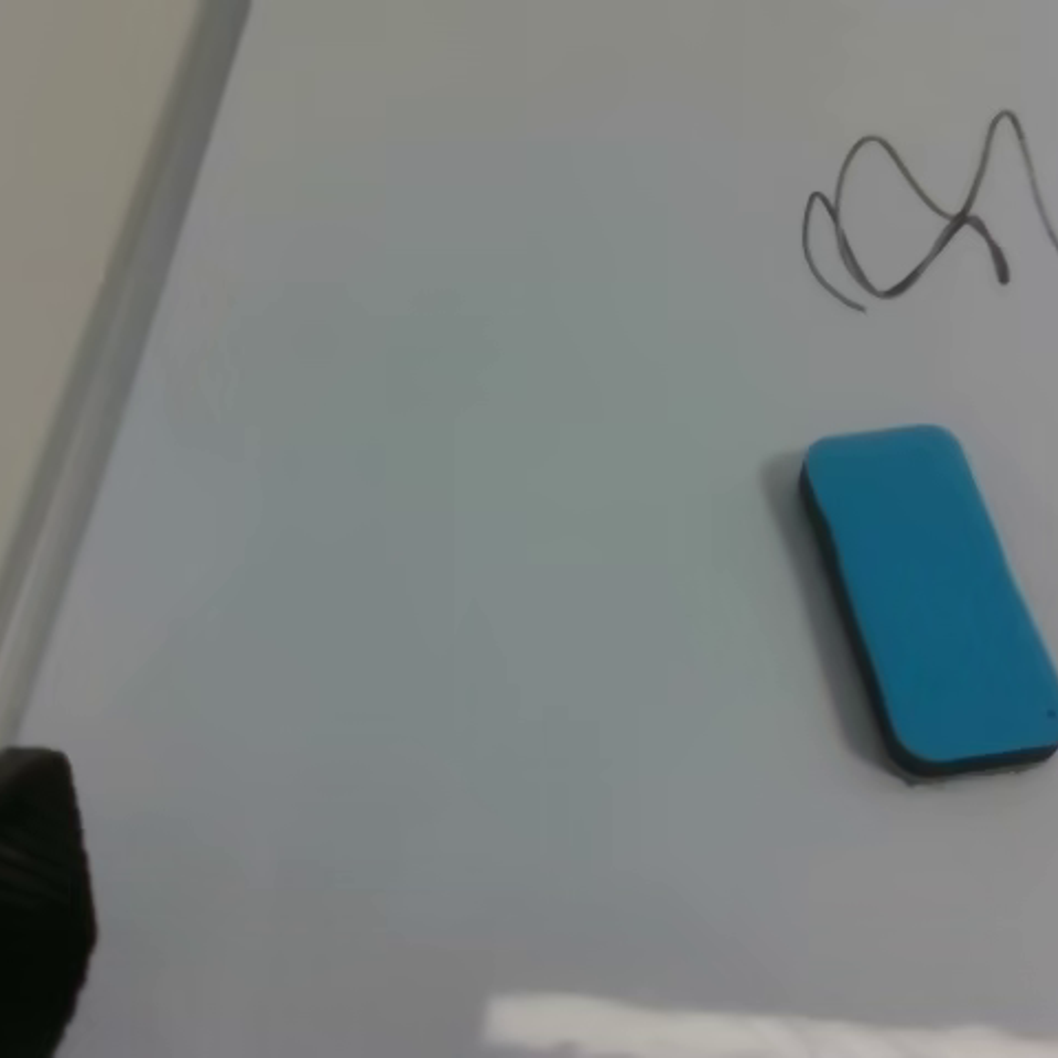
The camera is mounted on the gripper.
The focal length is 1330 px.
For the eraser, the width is 5 cm.
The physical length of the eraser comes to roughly 10 cm.
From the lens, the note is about 42 cm away.
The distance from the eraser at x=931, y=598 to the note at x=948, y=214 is 15 cm.
